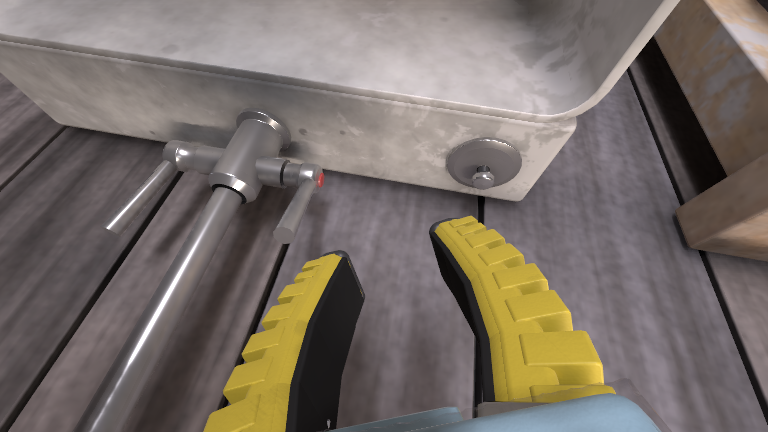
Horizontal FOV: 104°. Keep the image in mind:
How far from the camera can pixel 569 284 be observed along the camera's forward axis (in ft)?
0.97

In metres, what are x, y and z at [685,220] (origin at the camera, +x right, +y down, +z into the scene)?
(0.322, 0.005, 0.323)

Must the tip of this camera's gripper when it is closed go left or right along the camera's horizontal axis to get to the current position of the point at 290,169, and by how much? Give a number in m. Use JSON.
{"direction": "left", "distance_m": 0.088}

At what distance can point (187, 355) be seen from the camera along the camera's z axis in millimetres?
252

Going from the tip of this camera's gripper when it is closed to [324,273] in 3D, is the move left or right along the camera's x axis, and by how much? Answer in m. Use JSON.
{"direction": "left", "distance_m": 0.030}

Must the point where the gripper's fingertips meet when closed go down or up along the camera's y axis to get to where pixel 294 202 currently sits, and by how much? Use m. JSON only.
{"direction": "up", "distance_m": 0.034}

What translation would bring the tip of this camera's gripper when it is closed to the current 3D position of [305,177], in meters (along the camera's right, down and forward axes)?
(-0.074, -0.057, 0.126)

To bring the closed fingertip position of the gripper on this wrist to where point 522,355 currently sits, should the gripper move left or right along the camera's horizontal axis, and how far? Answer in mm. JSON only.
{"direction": "right", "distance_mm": 23}

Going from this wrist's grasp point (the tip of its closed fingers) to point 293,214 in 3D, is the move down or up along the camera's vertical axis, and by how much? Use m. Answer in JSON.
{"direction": "up", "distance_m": 0.025}

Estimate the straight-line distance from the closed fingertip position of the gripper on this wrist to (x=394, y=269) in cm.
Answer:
16.1

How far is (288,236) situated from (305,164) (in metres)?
0.09

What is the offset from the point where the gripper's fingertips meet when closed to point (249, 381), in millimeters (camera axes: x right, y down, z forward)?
(-41, 20, -59)

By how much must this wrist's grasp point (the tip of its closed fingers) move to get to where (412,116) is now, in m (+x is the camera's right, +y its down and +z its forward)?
(0.019, -0.109, 0.122)

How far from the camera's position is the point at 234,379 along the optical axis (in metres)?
0.08

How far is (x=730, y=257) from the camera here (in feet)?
1.04

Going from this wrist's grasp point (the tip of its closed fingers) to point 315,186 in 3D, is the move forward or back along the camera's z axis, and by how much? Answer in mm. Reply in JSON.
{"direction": "forward", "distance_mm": 127}

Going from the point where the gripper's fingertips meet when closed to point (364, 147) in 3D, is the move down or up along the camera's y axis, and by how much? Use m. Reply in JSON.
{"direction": "up", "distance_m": 0.092}

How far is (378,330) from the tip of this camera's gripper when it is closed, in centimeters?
15.0
